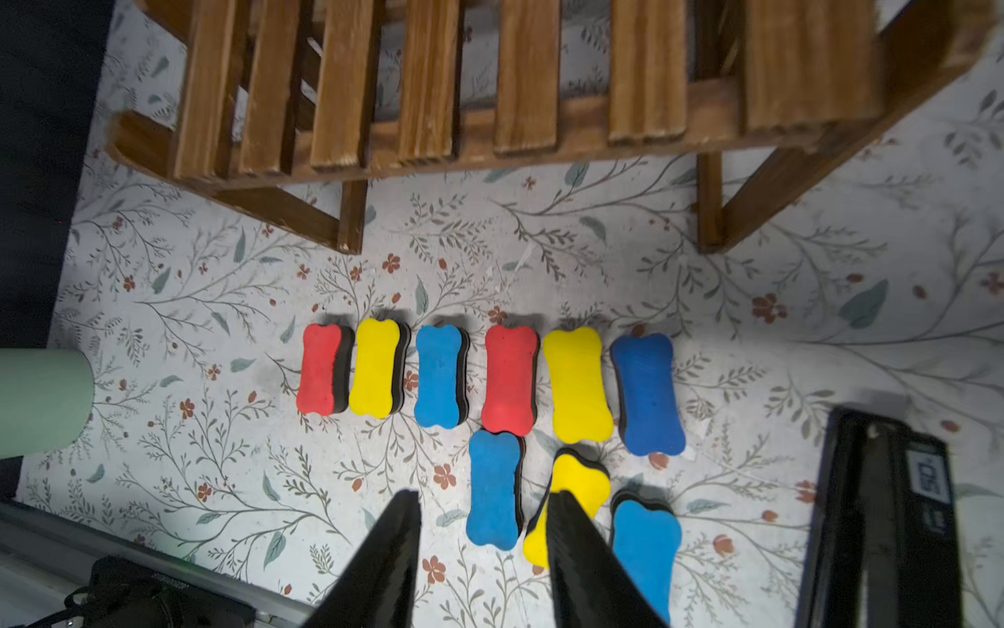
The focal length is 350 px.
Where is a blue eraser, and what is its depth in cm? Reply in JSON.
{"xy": [650, 426], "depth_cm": 22.2}
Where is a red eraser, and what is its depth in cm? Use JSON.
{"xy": [510, 345], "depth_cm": 25.3}
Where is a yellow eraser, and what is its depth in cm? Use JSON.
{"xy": [573, 349], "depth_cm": 24.2}
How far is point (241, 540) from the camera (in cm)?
32.0
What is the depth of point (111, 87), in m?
0.460
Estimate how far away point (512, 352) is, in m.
0.252
